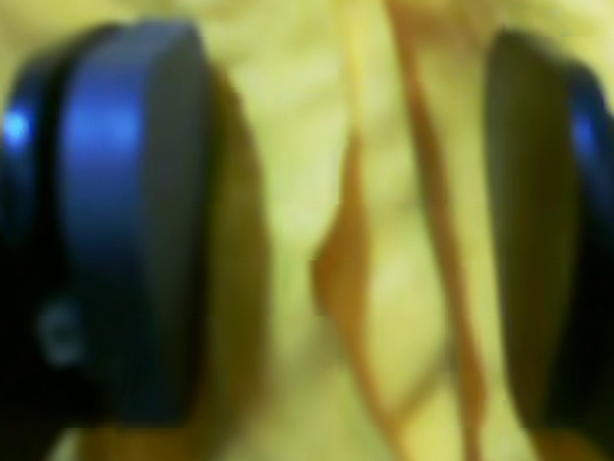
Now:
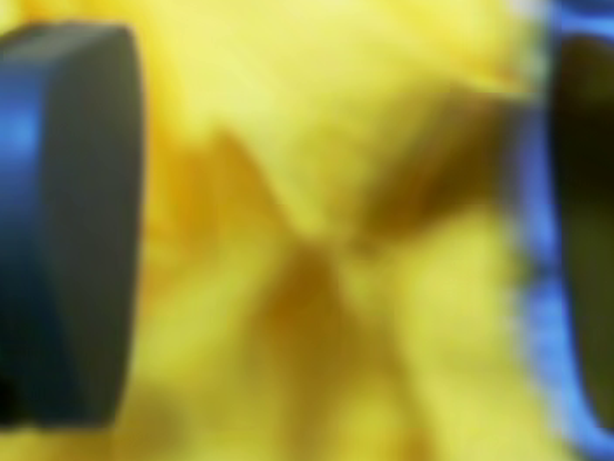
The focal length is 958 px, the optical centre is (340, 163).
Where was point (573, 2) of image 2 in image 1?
out of view
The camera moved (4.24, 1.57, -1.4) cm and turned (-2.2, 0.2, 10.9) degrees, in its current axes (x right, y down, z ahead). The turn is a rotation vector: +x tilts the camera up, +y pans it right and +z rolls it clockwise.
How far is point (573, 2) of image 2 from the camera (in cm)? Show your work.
Same point in image 1: out of view, so can't triangulate
Estimated depth ≈ 12.6 cm
